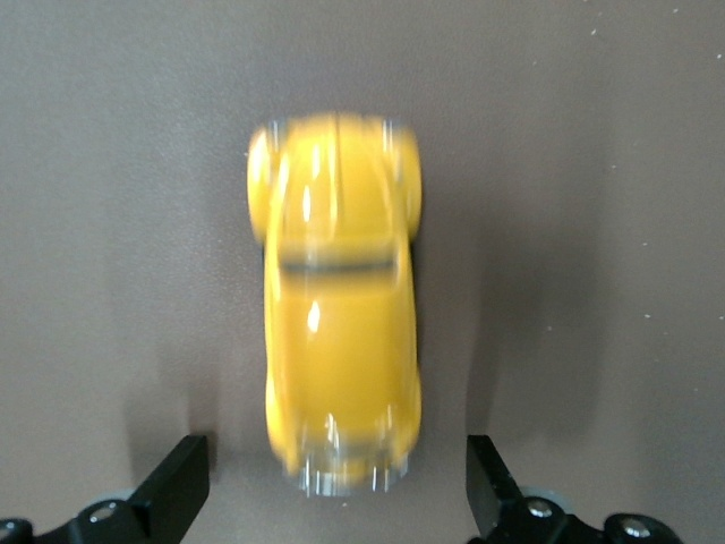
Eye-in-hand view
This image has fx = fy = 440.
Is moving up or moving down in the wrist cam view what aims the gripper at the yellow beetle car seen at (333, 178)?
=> To be aimed dead at the yellow beetle car seen at (333, 178), I should move in my camera view up.
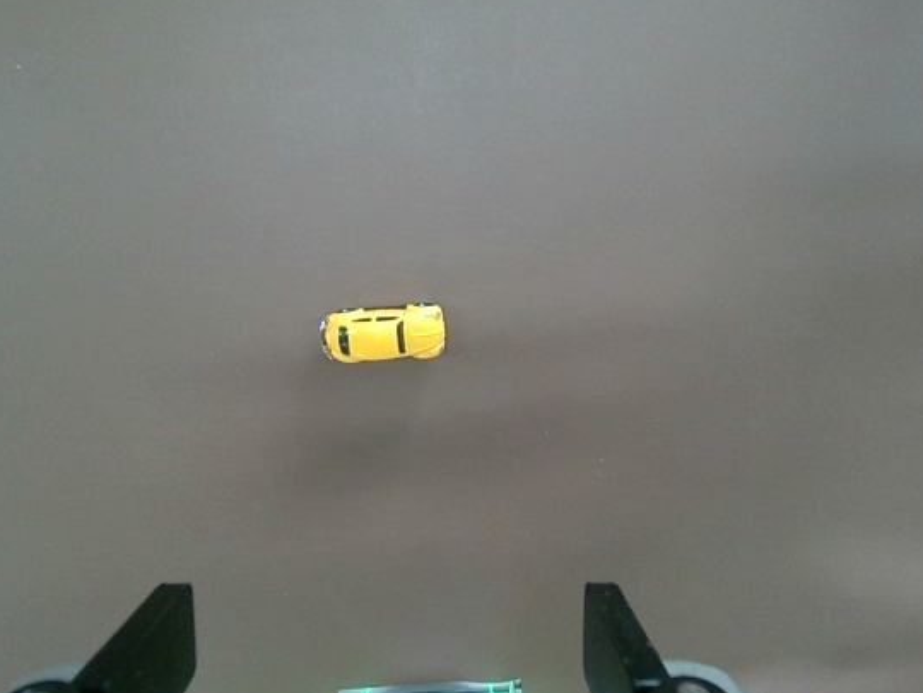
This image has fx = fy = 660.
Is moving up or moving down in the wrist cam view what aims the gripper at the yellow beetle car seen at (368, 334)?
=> To be aimed dead at the yellow beetle car seen at (368, 334), I should move in my camera view up.
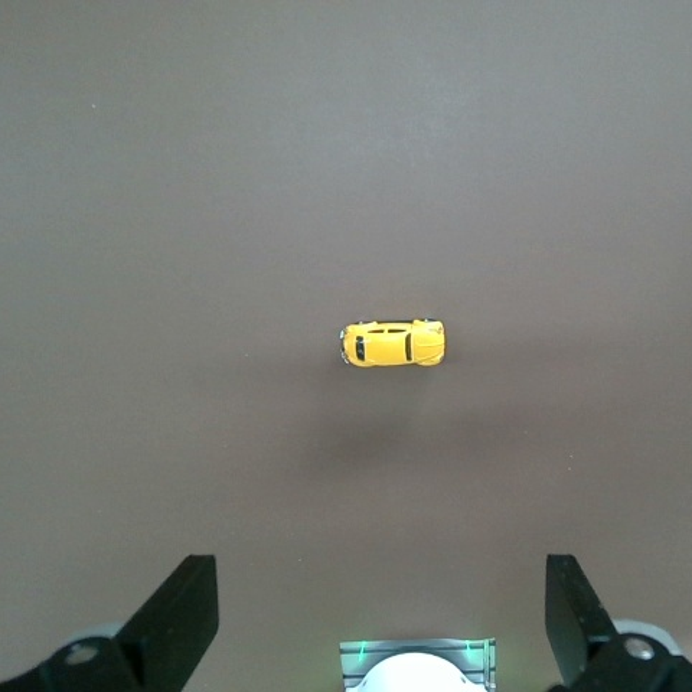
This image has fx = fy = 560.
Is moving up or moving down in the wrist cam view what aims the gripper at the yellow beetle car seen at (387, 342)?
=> To be aimed dead at the yellow beetle car seen at (387, 342), I should move in my camera view up.
